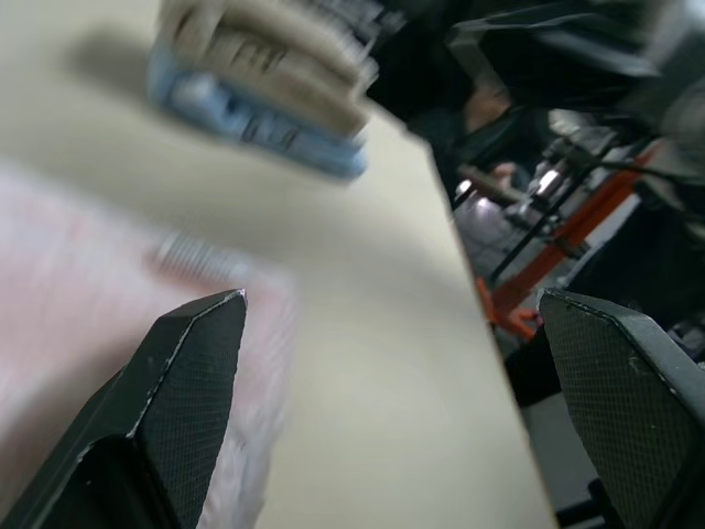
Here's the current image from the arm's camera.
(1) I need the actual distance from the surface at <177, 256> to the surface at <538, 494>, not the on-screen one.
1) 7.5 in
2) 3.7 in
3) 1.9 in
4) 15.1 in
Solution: 1)
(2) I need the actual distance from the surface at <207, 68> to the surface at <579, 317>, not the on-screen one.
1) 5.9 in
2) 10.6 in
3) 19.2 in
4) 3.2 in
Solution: 2)
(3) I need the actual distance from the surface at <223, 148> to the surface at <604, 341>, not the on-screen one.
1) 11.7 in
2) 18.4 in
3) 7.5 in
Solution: 1)
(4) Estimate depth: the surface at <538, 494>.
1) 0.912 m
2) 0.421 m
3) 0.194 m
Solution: 3)
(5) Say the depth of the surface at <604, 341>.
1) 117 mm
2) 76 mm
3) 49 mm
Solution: 2)
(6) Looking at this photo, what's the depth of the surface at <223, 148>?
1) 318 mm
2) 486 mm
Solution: 1)
